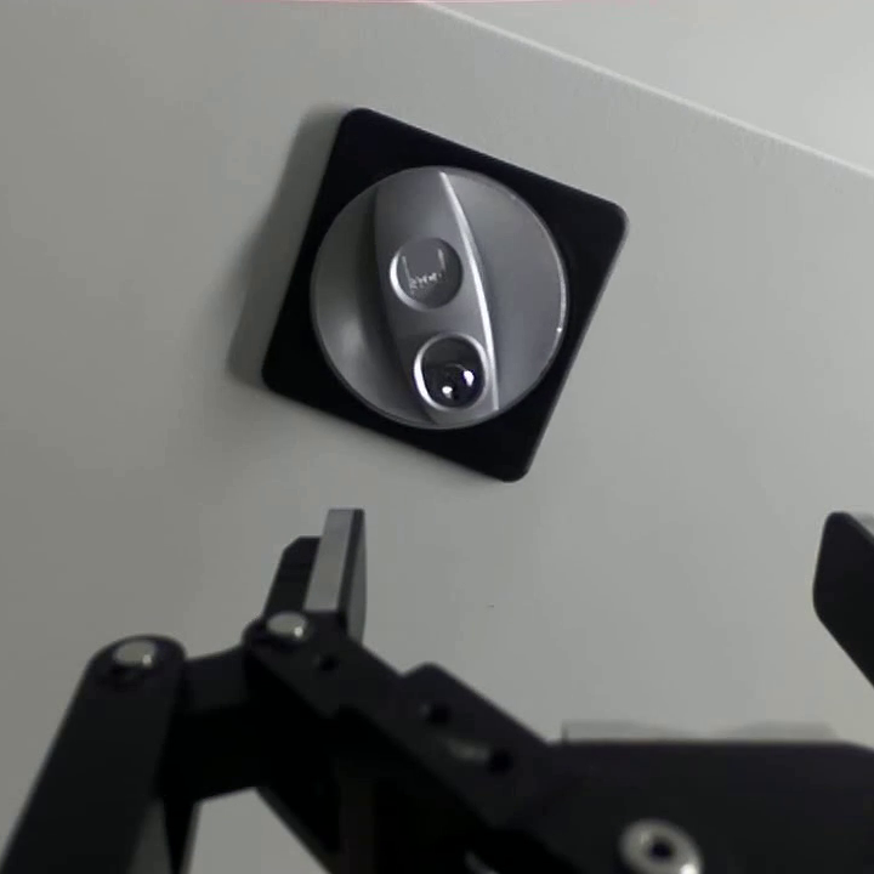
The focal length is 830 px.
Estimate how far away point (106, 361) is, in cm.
28.2
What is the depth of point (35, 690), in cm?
30.6
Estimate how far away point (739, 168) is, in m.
0.26
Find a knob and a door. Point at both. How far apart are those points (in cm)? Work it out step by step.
Knob: pixel (437, 298), depth: about 25.8 cm
Door: pixel (0, 341), depth: about 28.3 cm
Gap across the image: about 14.9 cm
Depth gap = 28.3 - 25.8 = 2.5 cm
Total distance = sqrt(gap across the image^2 + depth gap^2) = sqrt(14.9^2 + 2.5^2) = 15.1 cm
